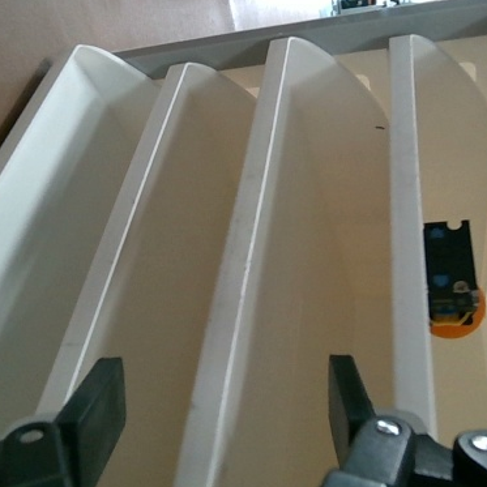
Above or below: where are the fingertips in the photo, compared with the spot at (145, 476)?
above

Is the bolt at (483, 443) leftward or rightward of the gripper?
right

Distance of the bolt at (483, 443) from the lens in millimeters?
102

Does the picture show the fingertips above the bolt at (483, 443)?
yes

